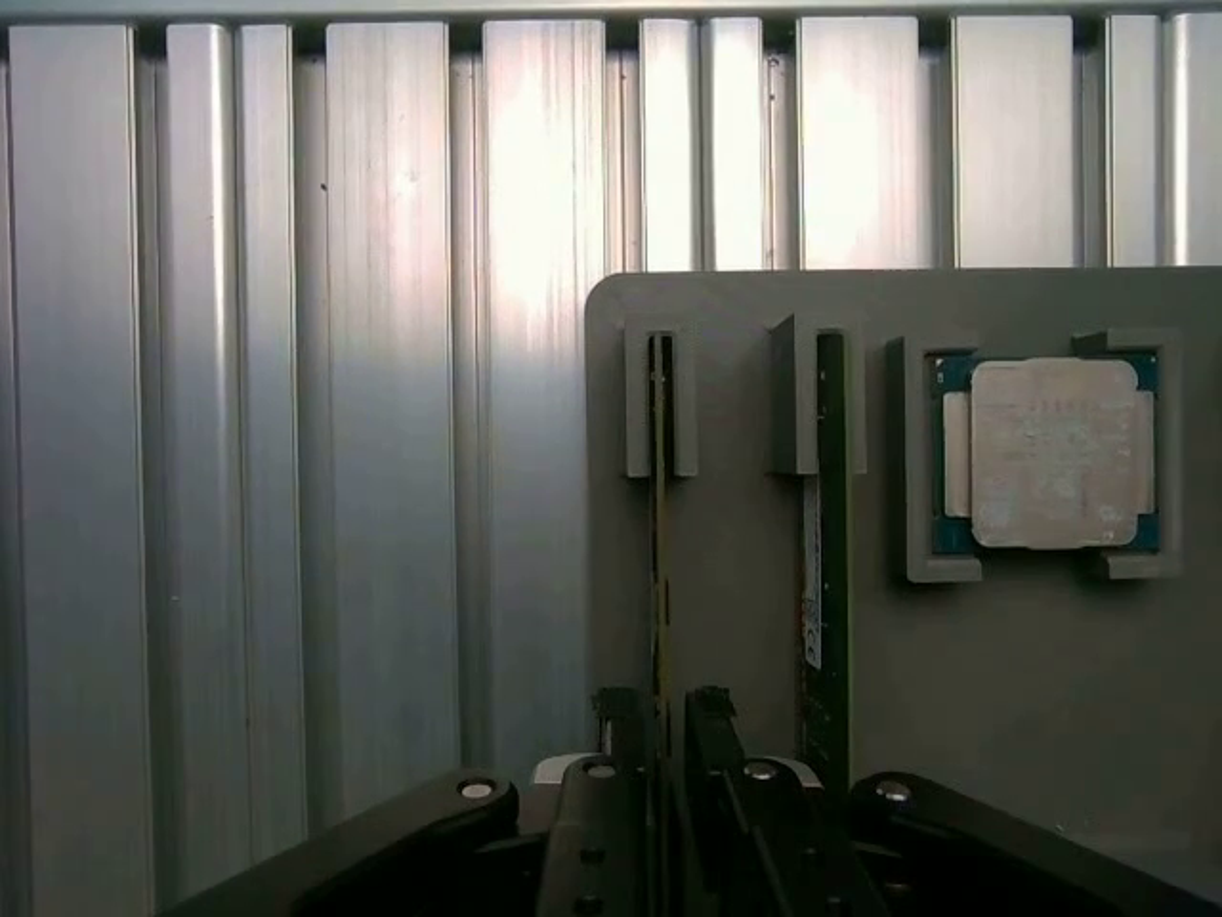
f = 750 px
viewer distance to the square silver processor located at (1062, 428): 16.9 centimeters
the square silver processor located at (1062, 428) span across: 4.3 centimeters
